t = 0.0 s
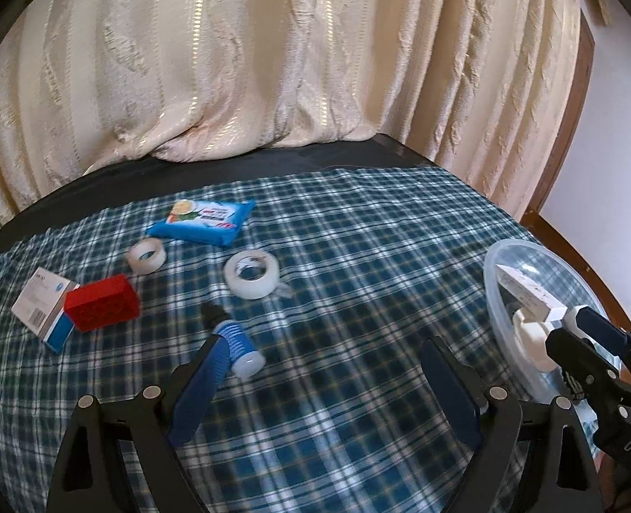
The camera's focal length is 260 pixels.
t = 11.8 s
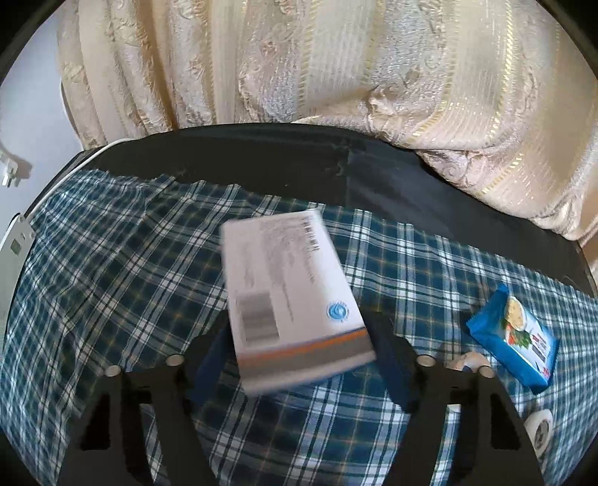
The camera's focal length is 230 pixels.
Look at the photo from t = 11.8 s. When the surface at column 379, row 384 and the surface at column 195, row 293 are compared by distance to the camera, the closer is the surface at column 379, row 384.
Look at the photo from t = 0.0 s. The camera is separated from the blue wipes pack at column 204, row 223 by 23cm.
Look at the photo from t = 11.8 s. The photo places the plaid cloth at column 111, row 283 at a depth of 13cm.
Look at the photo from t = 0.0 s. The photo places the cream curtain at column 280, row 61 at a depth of 30cm.
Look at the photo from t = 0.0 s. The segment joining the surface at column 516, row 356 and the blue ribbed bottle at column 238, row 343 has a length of 19cm.
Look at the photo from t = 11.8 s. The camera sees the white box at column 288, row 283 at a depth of 12cm.
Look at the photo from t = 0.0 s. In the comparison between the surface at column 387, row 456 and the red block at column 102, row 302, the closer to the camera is the surface at column 387, row 456.
